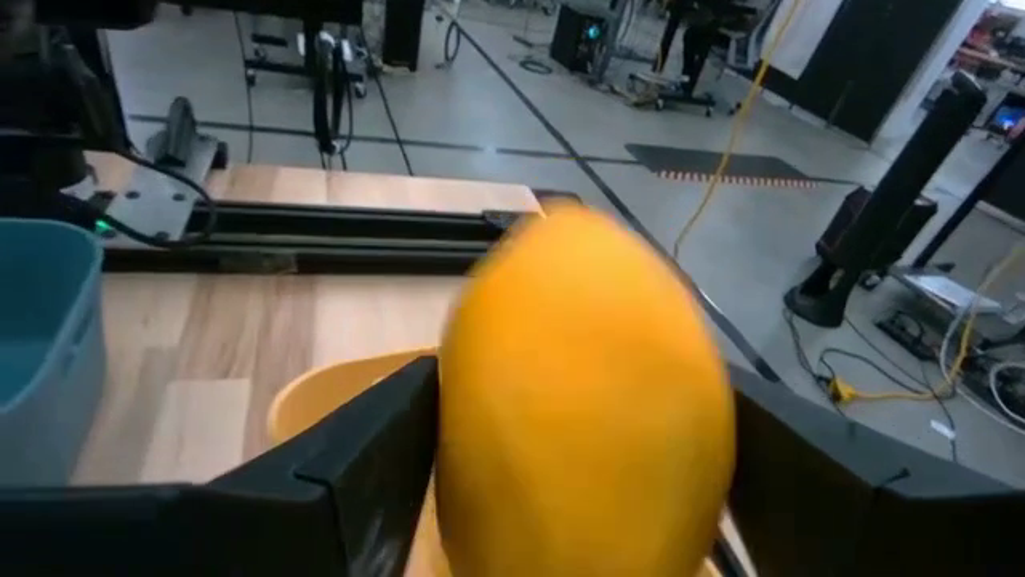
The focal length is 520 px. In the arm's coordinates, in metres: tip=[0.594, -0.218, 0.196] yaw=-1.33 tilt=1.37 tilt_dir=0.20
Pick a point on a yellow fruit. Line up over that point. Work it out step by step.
Yellow fruit: pixel (585, 393)
Where the gripper would land: (570, 383)
Error right in the picture: about -0.005 m (as if seen from straight overhead; perspective puts the point's pixel right of the landing spot)
Error up in the picture: about -0.024 m
Picture right, in the arm's axes = (cos(yaw), sin(yaw)) = (cos(-1.33), sin(-1.33)) = (0.238, -0.971)
Picture up, in the arm's axes = (-sin(yaw), cos(yaw)) = (0.971, 0.238)
Move = error right * picture right + error up * picture up = -0.005 * (0.238, -0.971) + (-0.024) * (0.971, 0.238) = (-0.024, -0.001) m
Target = tip + move = (0.594, -0.218) + (-0.024, -0.001) = (0.570, -0.219) m
Length of the move = sqrt((-0.024)^2 + (-0.001)^2) = 0.024 m
Lined up before the move (within 0.02 m)? 0.024 >= 0.02, so no
